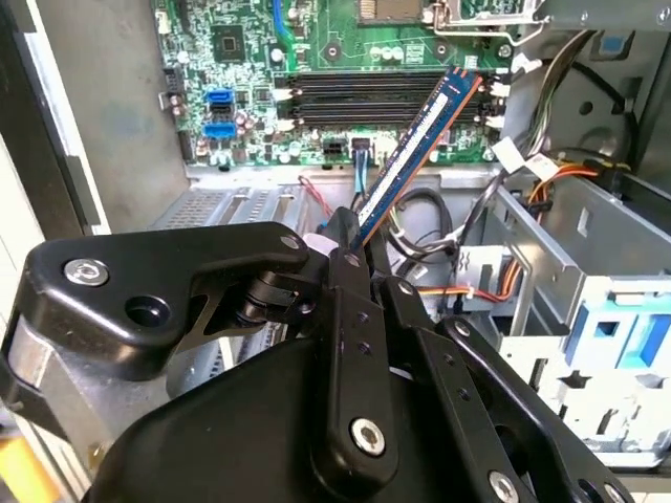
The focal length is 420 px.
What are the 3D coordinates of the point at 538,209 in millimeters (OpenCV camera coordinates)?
(159, -32, 321)

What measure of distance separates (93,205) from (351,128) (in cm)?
19.1

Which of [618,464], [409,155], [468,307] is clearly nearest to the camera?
[409,155]

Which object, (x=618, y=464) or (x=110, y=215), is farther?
(x=618, y=464)

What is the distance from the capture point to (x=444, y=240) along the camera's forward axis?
0.317m

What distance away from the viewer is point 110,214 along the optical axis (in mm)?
234

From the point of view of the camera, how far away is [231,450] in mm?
59

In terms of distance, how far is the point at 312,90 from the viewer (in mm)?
294

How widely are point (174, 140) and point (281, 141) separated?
8.1cm

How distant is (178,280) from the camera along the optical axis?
0.078 meters

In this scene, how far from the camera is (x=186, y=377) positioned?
1.020ft

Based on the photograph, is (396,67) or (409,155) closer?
(409,155)

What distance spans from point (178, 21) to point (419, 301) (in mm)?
265

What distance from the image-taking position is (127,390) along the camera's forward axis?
0.067m

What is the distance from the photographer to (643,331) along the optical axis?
0.210m

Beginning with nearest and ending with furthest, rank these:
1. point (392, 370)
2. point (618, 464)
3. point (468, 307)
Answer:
point (392, 370) → point (618, 464) → point (468, 307)

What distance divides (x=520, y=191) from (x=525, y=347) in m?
0.159

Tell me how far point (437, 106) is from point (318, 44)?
188 mm

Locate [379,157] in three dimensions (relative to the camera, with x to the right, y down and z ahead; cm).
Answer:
(3.2, -6.7, 30.0)

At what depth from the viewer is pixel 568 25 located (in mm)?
230

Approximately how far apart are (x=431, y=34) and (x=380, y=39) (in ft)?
0.114

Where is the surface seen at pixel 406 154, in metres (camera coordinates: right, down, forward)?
(0.024, -0.032, 0.136)

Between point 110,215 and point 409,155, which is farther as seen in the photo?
point 110,215
